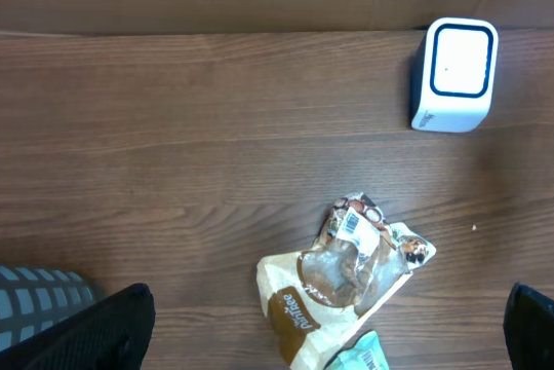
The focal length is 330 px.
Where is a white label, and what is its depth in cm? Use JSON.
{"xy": [356, 231], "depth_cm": 38.4}
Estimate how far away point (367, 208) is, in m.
0.406
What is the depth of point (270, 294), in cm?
36.8
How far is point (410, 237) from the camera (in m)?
0.421
